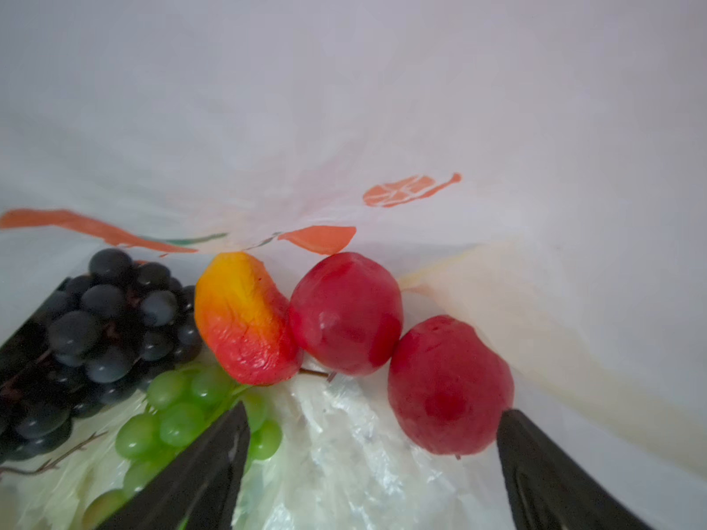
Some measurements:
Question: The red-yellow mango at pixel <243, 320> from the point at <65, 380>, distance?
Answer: Around 0.088 m.

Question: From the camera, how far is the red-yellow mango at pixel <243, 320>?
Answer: It's roughly 0.160 m from the lens.

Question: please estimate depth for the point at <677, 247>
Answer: I'd estimate 0.197 m.

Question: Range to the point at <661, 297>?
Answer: I'd say 0.185 m.

